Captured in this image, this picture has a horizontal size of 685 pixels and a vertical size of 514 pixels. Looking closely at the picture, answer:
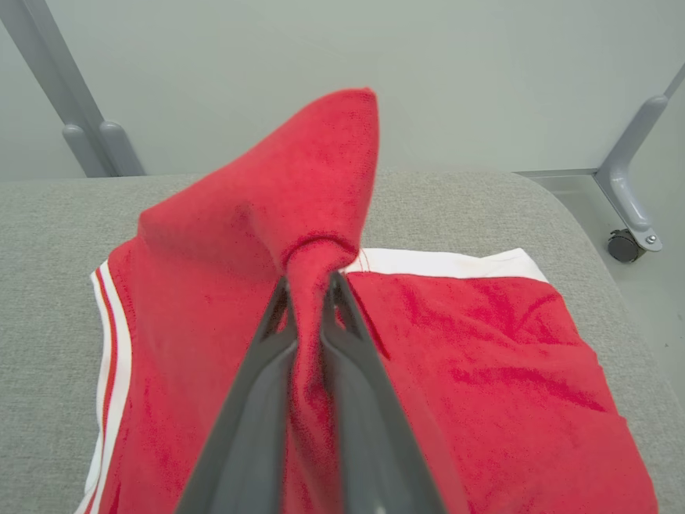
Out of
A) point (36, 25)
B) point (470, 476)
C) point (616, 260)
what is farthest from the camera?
point (616, 260)

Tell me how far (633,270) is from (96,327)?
0.888 meters

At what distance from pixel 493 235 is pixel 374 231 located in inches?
3.93

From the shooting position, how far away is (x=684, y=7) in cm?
59.1

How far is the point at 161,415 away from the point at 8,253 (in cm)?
23.3

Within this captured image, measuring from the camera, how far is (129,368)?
0.618ft

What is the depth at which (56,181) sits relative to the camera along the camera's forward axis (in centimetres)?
36.0

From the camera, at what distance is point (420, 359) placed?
0.211 m

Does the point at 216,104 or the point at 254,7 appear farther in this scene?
the point at 216,104

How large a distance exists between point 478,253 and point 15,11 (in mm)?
674

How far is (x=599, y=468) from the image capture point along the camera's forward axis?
0.191 metres

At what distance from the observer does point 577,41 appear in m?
0.612

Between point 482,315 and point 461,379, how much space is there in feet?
0.159

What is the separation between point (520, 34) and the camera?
1.947ft

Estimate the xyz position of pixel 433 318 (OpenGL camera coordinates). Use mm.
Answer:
(52, -36, -231)

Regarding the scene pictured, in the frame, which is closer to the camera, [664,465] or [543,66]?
[664,465]

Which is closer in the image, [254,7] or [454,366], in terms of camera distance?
[454,366]

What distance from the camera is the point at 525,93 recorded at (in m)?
0.676

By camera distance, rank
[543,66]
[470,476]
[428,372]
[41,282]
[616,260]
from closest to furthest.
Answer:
[470,476]
[428,372]
[41,282]
[543,66]
[616,260]

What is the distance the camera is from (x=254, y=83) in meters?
0.595

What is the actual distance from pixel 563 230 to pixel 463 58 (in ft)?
1.262

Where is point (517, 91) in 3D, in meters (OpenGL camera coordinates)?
(0.291, 0.279, -0.671)

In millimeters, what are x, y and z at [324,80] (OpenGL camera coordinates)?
(-29, 282, -608)
